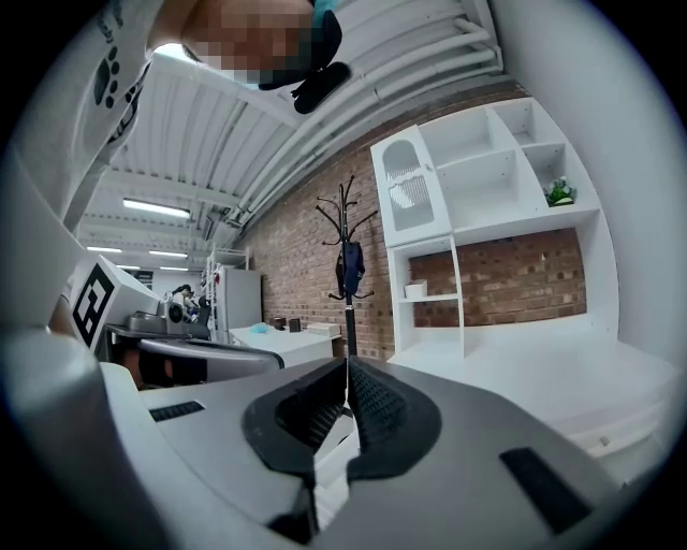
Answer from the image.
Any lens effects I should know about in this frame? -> Yes, there's strong fisheye distortion and the corners are black.
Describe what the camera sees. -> A fisheye view over gripper jaws of a room with a white shelving unit, a black coat rack, a brick wall, and a person with a blurred-out face leaning in at the top left.
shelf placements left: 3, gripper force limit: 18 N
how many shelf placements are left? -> 3 placements
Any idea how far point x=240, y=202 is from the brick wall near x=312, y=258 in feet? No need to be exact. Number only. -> 5
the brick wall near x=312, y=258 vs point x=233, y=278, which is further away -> point x=233, y=278
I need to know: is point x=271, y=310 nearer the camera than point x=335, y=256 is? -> No
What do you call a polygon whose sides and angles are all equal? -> It's called a regular polygon.
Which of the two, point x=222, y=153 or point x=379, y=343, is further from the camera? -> point x=222, y=153
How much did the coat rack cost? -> Can't tell from a photo.
